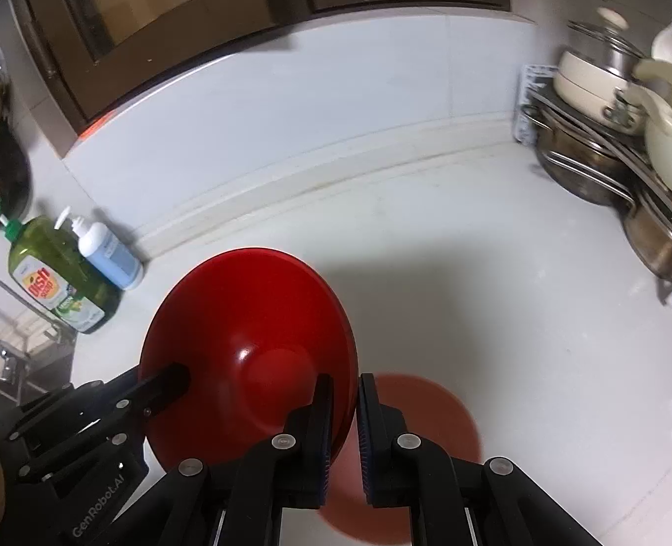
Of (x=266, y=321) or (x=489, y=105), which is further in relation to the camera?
(x=489, y=105)

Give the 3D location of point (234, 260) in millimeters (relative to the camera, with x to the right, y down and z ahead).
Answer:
(-44, -6, 127)

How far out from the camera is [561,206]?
0.326 meters

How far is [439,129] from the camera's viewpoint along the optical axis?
398 millimetres

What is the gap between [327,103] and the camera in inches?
13.52

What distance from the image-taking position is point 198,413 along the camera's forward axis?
123 millimetres

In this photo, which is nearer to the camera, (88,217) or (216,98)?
(216,98)

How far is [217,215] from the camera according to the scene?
1.361ft

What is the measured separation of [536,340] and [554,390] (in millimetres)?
53

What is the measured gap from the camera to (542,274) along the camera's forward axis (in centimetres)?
27.6

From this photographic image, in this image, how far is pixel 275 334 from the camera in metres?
0.143

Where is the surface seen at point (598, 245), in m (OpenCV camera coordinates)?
(0.331, -0.045, 0.280)

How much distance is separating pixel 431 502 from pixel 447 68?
0.450 meters

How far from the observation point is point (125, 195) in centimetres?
34.8

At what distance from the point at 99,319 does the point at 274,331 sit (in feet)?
1.299

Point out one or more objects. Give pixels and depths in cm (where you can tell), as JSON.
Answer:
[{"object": "green dish soap bottle", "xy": [57, 277]}, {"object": "white-blue pump bottle", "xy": [109, 252], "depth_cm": 34.0}, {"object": "bowl", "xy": [439, 420]}, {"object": "sink faucet", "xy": [7, 350]}]

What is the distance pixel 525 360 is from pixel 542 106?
358 mm
